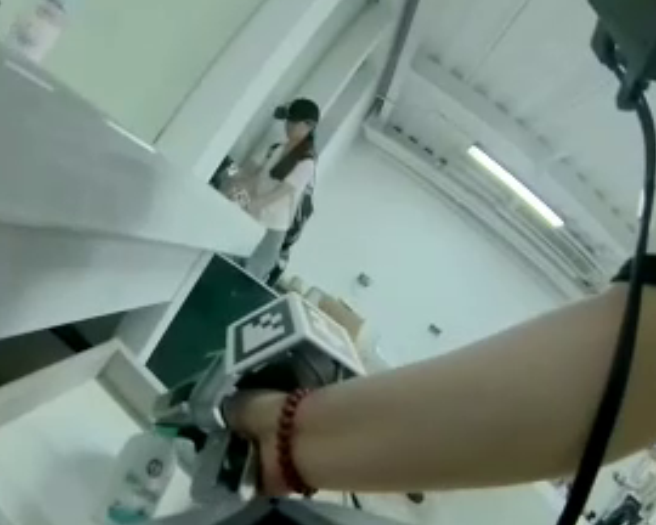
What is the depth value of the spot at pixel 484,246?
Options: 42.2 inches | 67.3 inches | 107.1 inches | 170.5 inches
170.5 inches
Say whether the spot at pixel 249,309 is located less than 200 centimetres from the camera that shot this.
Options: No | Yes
Yes
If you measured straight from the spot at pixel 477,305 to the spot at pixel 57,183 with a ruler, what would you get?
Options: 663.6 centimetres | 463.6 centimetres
463.6 centimetres
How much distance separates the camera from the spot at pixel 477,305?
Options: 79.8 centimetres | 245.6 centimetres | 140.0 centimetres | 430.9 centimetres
430.9 centimetres
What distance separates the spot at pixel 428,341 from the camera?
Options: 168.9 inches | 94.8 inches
168.9 inches
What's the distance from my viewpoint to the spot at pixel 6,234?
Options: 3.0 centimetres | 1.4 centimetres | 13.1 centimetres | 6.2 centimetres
13.1 centimetres
